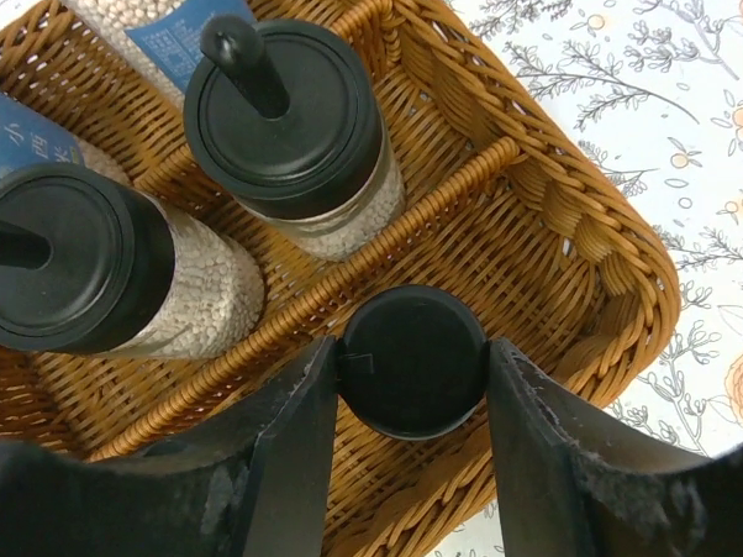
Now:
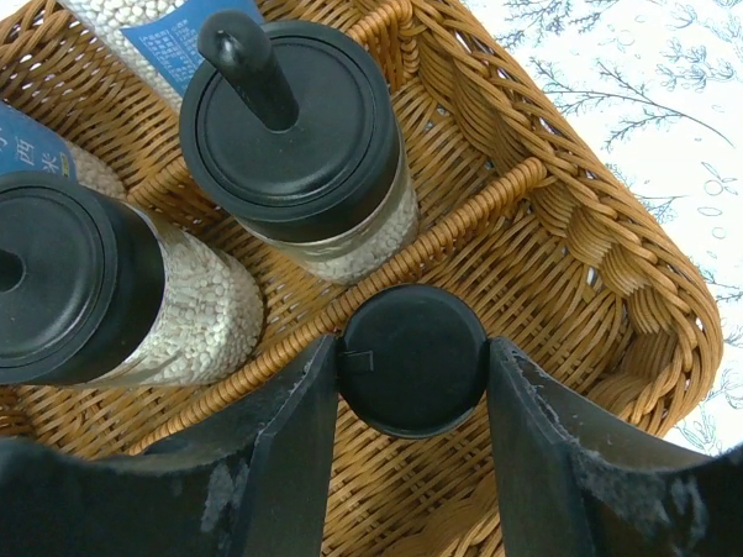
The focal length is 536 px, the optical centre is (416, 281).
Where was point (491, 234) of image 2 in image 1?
[473, 210]
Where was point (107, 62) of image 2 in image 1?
[108, 60]
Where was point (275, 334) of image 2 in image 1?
[276, 309]
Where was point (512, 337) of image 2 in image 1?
[495, 305]
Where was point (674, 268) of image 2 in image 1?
[636, 234]
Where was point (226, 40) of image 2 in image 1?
[225, 40]
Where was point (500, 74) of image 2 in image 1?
[475, 61]
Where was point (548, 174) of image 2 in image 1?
[521, 152]
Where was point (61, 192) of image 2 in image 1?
[81, 180]
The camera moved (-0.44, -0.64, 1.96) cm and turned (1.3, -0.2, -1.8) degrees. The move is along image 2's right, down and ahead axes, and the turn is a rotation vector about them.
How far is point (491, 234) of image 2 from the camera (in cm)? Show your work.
In image 1: (473, 210)
Lens distortion: small
Corrected for the turn = (473, 210) rotated by (-1.3, 0.2, 1.8) degrees = (477, 224)
Parallax in x = 477 - 491 = -14 px
Pixels from centre = 477 - 416 = 61 px
Depth = (focal length * move right - pixels from centre * move ahead) / parallax = (536 * (-0.44) - 61 * 1.96) / (-14) = (-235.84 - 119.56) / (-14) = -355.4 / (-14) = 25.4 cm
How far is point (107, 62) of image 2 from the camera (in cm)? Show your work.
In image 1: (108, 60)
Lens distortion: small
Corrected for the turn = (108, 60) rotated by (-1.3, 0.2, 1.8) degrees = (120, 65)
Parallax in x = 120 - 107 = 13 px
Pixels from centre = 120 - 416 = -296 px
Depth = (focal length * move right - pixels from centre * move ahead) / parallax = (536 * (-0.44) - (-296) * 1.96) / 13 = (-235.84 - (-580.16)) / 13 = 344.32 / 13 = 26.5 cm
